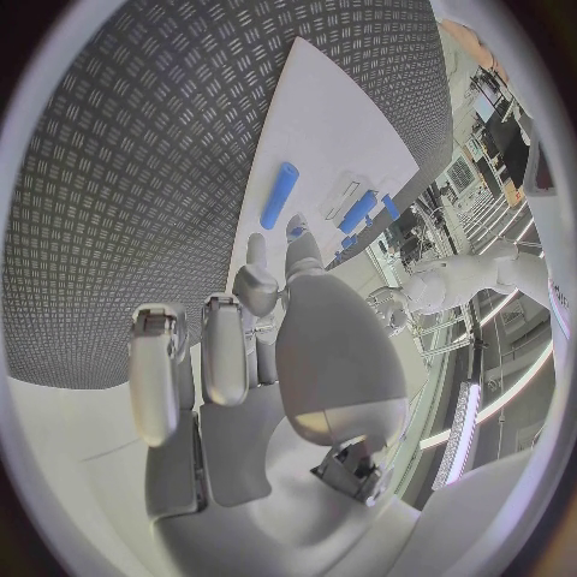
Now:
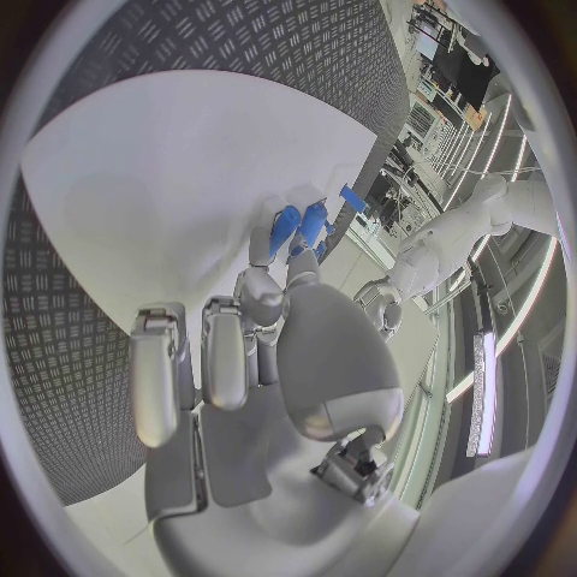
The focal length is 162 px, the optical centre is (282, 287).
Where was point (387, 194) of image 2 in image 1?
[413, 230]
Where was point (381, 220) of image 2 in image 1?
[401, 253]
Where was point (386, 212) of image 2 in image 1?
[407, 247]
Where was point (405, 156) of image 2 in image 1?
[438, 201]
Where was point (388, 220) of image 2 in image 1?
[407, 256]
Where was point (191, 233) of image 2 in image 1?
[316, 158]
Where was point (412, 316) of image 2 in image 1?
[409, 353]
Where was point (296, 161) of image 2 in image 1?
[370, 156]
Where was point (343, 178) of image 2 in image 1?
[388, 187]
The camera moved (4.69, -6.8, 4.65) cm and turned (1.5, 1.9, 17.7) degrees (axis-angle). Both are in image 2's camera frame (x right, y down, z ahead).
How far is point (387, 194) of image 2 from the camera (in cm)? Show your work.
Match in image 1: (413, 230)
Lens distortion: too large to triangulate
Estimated depth ≈ 144.9 cm
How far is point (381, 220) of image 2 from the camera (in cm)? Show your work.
Match in image 1: (401, 253)
Lens distortion: too large to triangulate
Estimated depth ≈ 160.4 cm
